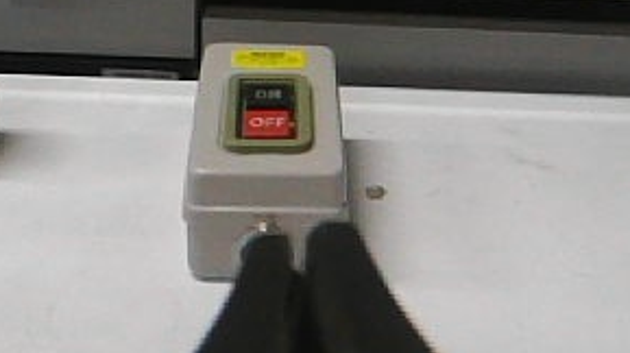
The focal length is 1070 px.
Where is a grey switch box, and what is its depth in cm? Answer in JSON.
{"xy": [269, 140], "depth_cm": 39.2}
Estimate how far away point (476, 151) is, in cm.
49.1
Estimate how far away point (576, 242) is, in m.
0.432
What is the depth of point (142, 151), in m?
0.479
